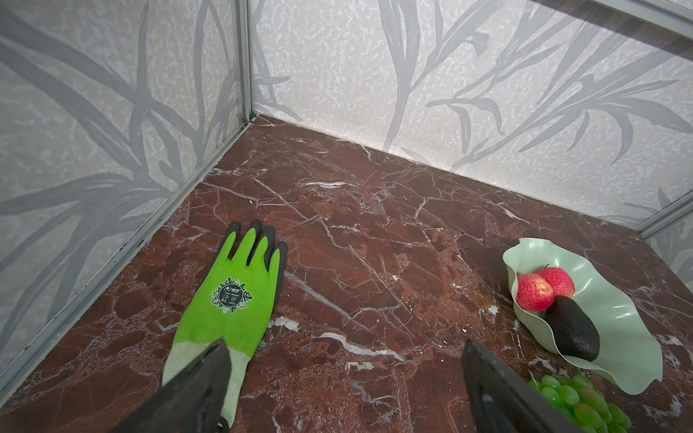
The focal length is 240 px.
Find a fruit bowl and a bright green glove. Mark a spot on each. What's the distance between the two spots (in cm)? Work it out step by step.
Fruit bowl: at (629, 359), depth ≈ 35.7 cm
Bright green glove: at (229, 310), depth ≈ 29.7 cm
Offset in the image plane ≈ 56.7 cm
Depth offset = 35.7 − 29.7 = 6.0 cm
Distance = √(offset in the image plane² + depth offset²) = √(56.7² + 6.0²) = 57.0 cm
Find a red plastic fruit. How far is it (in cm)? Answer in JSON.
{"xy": [557, 277], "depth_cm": 41.5}
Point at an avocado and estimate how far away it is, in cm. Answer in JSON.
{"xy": [576, 334], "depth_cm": 35.2}
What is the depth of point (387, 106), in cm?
61.9
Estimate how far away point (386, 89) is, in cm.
59.4
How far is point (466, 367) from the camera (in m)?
0.090
